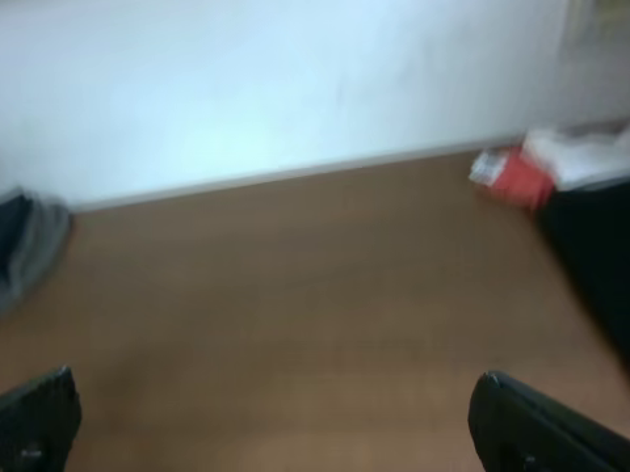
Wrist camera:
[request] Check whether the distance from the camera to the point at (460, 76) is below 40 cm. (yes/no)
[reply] no
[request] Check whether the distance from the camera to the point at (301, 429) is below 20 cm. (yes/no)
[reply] no
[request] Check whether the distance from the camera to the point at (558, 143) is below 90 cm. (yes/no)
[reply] yes
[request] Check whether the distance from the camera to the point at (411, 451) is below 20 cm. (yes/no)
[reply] no
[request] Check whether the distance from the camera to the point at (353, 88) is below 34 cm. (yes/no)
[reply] no
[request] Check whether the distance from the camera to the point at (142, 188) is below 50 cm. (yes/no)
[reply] no
